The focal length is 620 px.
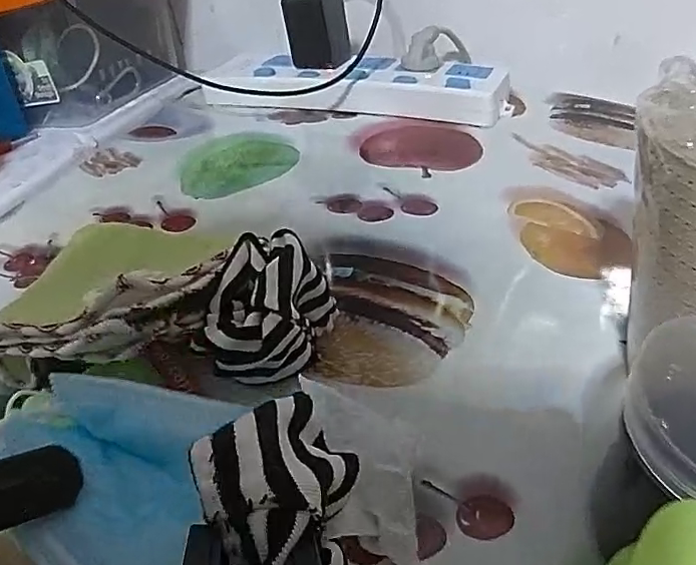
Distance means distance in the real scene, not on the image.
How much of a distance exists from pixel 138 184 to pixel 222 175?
0.06m

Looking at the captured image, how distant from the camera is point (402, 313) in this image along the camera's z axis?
27.0cm

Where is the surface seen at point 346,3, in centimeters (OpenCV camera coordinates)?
(0.8, -27.0, 55.3)

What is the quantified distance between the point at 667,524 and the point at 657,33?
0.47 metres

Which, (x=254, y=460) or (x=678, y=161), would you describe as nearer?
(x=254, y=460)

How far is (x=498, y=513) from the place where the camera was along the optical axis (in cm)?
18.6

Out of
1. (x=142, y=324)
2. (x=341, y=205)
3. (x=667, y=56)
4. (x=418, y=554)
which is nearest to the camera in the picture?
(x=418, y=554)

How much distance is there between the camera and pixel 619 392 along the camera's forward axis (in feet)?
0.74

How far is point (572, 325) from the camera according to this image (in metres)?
0.26

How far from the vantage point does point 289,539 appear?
10.2 cm

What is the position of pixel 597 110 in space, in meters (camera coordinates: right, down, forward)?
(0.206, -0.146, 0.466)

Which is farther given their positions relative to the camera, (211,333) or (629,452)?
(211,333)

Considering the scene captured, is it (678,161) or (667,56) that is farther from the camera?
(667,56)

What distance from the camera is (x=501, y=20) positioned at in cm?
50.3

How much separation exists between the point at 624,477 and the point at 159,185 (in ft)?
1.08

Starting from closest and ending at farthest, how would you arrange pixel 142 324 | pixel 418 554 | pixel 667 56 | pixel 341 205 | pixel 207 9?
pixel 418 554, pixel 142 324, pixel 341 205, pixel 667 56, pixel 207 9

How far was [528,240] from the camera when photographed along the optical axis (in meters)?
0.31

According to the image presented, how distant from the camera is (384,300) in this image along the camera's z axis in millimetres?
278

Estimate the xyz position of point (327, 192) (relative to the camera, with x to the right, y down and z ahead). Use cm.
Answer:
(-1.1, -5.4, 36.6)

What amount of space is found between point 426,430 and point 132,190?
268 mm

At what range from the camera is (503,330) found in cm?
25.7

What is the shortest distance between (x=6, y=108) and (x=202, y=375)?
466mm

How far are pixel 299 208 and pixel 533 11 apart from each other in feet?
1.00
